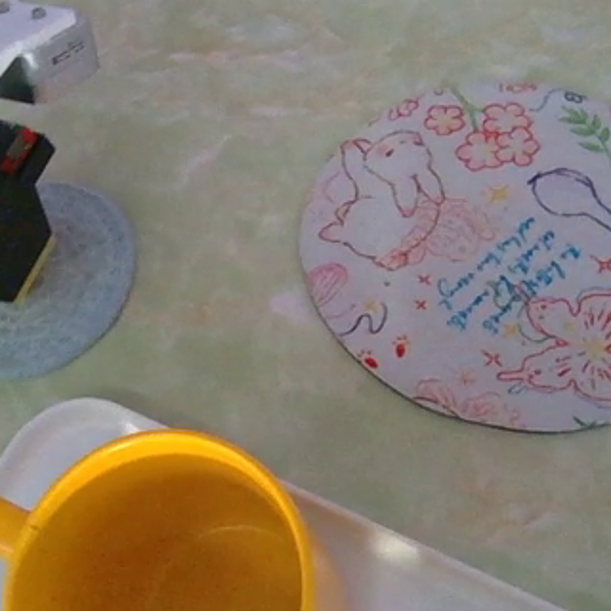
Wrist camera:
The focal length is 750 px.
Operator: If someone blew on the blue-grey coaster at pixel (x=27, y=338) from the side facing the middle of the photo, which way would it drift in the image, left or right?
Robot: Left.
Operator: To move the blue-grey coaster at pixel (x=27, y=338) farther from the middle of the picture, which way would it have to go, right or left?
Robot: Left.
